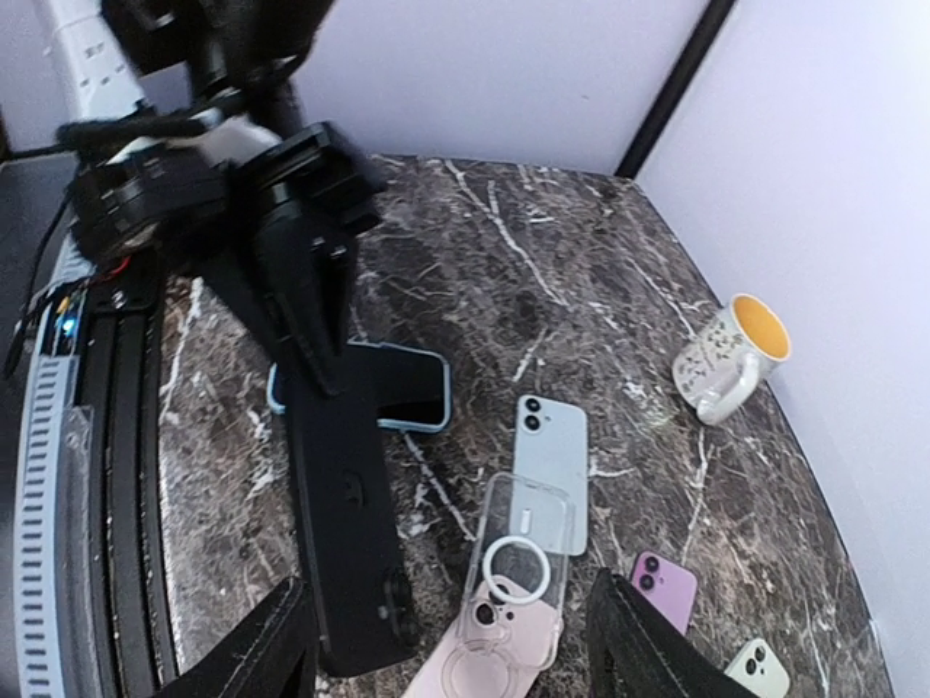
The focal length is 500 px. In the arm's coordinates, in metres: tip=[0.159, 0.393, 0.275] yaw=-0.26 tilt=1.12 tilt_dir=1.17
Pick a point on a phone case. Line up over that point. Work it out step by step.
Phone case: at (462, 668)
Where the gripper would land: (382, 634)
Gap right in the picture: about 0.082 m
Gap up in the picture: about -0.009 m
Picture right, in the arm's axes = (cos(yaw), sin(yaw)) = (cos(-0.26), sin(-0.26)) = (0.966, -0.257)
Picture up, in the arm's axes = (-sin(yaw), cos(yaw)) = (0.257, 0.966)
Move = gap right * picture right + gap up * picture up = 0.082 * (0.966, -0.257) + (-0.009) * (0.257, 0.966) = (0.077, -0.030) m
Goal = tip + move = (0.159, 0.393) + (0.077, -0.030) = (0.236, 0.363) m
Length of the move = sqrt(0.077^2 + (-0.030)^2) = 0.083 m
Lined up before the move (within 0.02 m)? 0.083 >= 0.02, so no
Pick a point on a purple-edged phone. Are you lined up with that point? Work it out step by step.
Purple-edged phone: at (666, 585)
Where the gripper would land: (382, 634)
Gap right in the picture: about 0.270 m
Gap up in the picture: about 0.051 m
Picture right, in the arm's axes = (cos(yaw), sin(yaw)) = (cos(-0.26), sin(-0.26)) = (0.966, -0.257)
Picture up, in the arm's axes = (-sin(yaw), cos(yaw)) = (0.257, 0.966)
Move = gap right * picture right + gap up * picture up = 0.270 * (0.966, -0.257) + 0.051 * (0.257, 0.966) = (0.274, -0.020) m
Goal = tip + move = (0.159, 0.393) + (0.274, -0.020) = (0.433, 0.373) m
Length of the move = sqrt(0.274^2 + (-0.020)^2) = 0.275 m
Lined up (within 0.02 m)? 0.275 >= 0.02, so no
